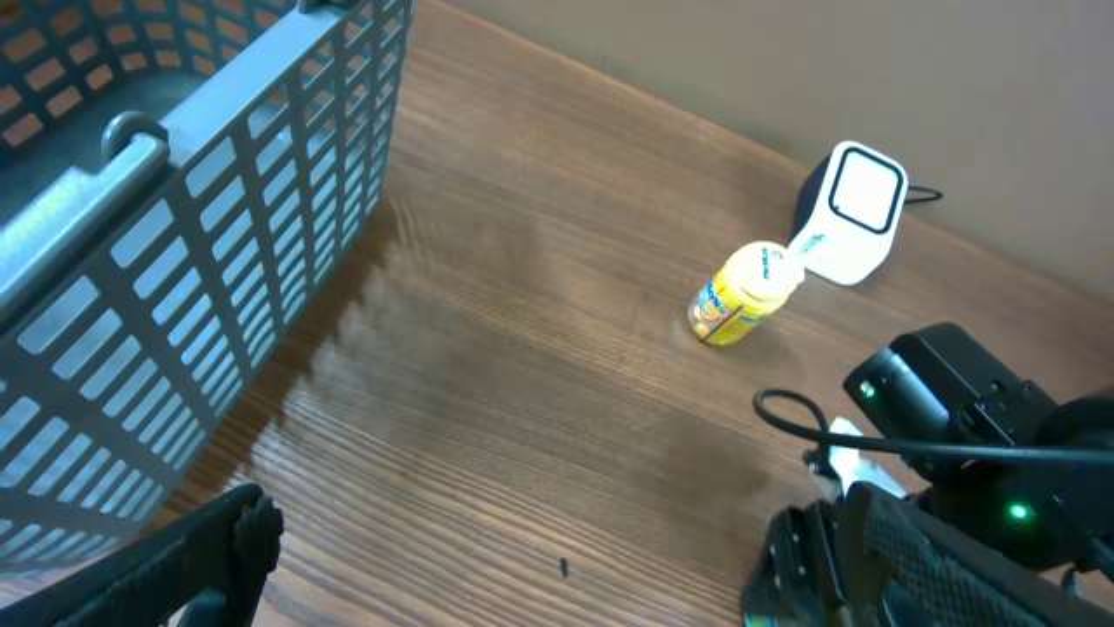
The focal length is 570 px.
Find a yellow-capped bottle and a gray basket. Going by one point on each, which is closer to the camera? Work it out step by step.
Yellow-capped bottle: at (752, 286), depth ≈ 44.6 cm
Gray basket: at (187, 225), depth ≈ 21.9 cm
Depths: 21.9 < 44.6
Answer: gray basket
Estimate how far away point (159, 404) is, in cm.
26.8
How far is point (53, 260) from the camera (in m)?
0.143
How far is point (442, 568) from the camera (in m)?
0.381
